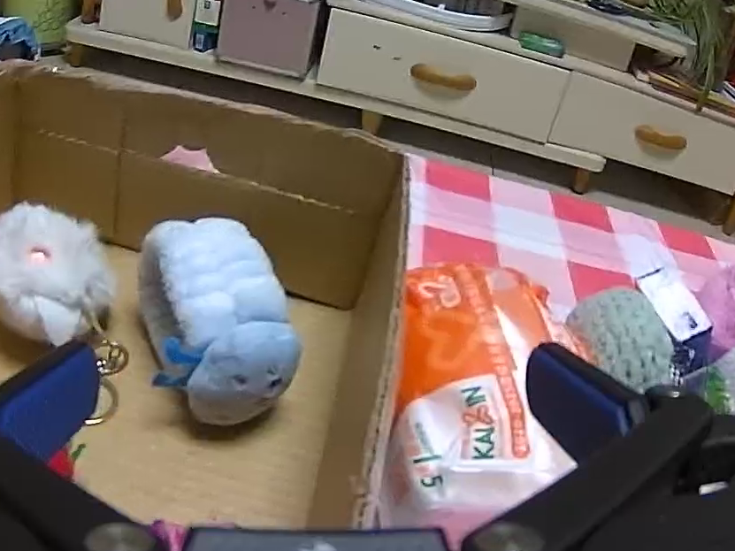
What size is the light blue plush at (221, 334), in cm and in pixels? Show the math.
True size ≈ 9.3 cm
Edges: (193, 219), (243, 423)
Size in pixels = √((243 − 193)² + (423 − 219)²) = 210 px
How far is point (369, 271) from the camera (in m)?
0.33
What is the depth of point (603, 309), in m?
0.30
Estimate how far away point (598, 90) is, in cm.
135.8
